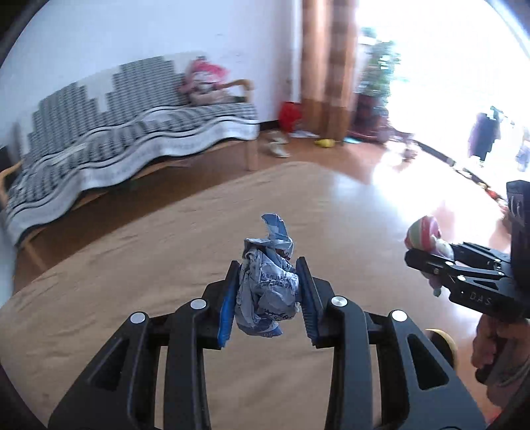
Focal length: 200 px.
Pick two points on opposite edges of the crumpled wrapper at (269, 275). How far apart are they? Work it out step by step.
Physical size ~ 3.2 cm
Edges: (239, 275), (297, 275)
Apparent size = 297 - 239 = 58 px
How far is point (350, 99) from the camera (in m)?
1.699
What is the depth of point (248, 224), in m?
0.382
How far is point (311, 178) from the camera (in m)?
0.526
